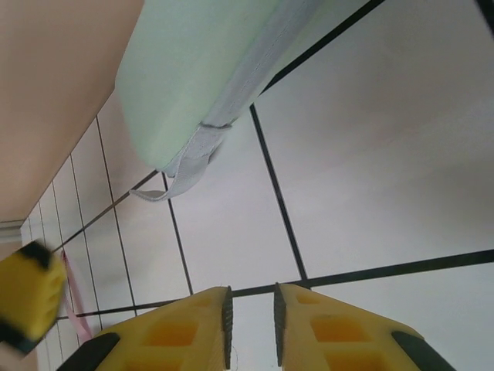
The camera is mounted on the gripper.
If you ran np.flipud on the photo, which side would the pink backpack strap at pixel x=76, y=301 appear on, right or left?
left

If you covered the half of the photo that does show the pink backpack strap at pixel x=76, y=301, which half would stay visible, left or right?
right

